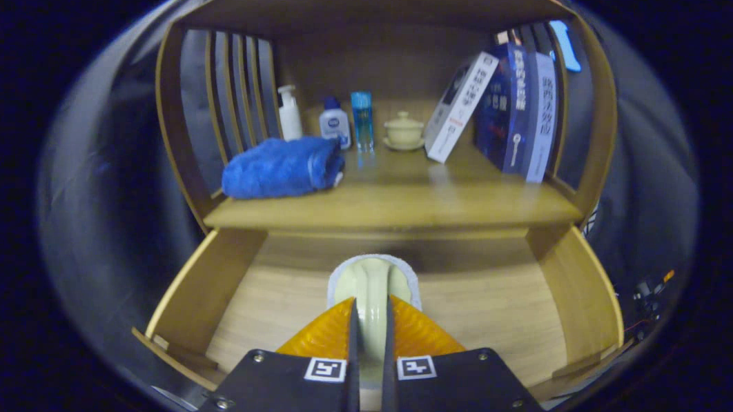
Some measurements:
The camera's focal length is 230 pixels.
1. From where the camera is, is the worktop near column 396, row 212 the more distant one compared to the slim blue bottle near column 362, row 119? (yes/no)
no
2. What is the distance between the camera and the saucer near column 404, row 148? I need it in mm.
Somewhere near 423 mm.
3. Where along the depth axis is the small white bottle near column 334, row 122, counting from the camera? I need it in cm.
Depth: 43.1 cm.
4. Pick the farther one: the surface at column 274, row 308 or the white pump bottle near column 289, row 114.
The more distant is the white pump bottle near column 289, row 114.
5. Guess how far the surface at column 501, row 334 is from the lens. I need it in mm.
Roughly 191 mm from the viewpoint.
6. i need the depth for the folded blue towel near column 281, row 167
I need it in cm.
It's about 27.5 cm away.
